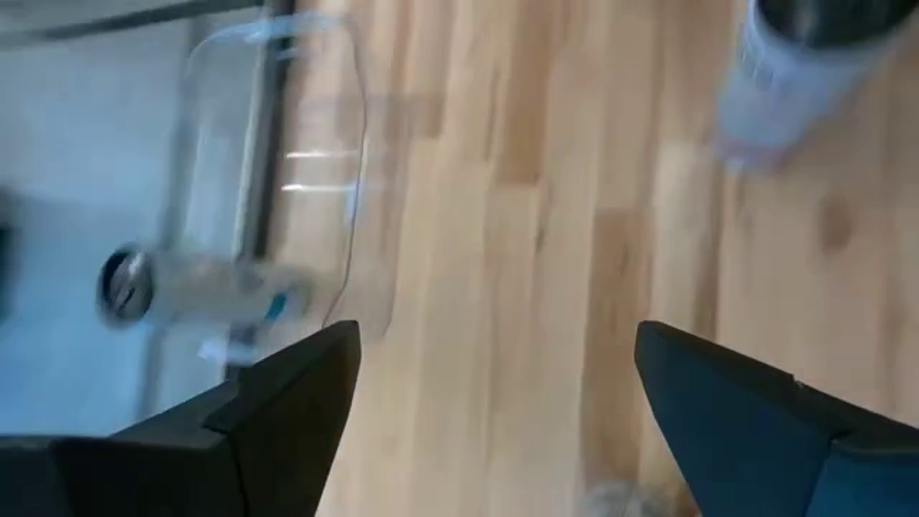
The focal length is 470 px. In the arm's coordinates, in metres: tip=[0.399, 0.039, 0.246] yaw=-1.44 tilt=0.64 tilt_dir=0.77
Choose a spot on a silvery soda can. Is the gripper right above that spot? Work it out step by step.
Silvery soda can: at (167, 287)
Going straight down, the gripper lands at: (619, 337)
Offset right in the picture ≈ -0.258 m
Offset up in the picture ≈ 0.033 m
Picture right, in the arm's axes = (cos(yaw), sin(yaw)) = (cos(-1.44), sin(-1.44)) = (0.130, -0.991)
Picture up, in the arm's axes = (-sin(yaw), cos(yaw)) = (0.991, 0.130)
Move = offset right × picture right + offset up × picture up = -0.258 × (0.130, -0.991) + 0.033 × (0.991, 0.130) = (-0.001, 0.260) m
Target = tip + move = (0.399, 0.039) + (-0.001, 0.260) = (0.398, 0.299) m
Length of the move = √((-0.001)² + 0.260²) = 0.260 m
Lined up (within 0.02 m)? 0.260 ≥ 0.02, so no
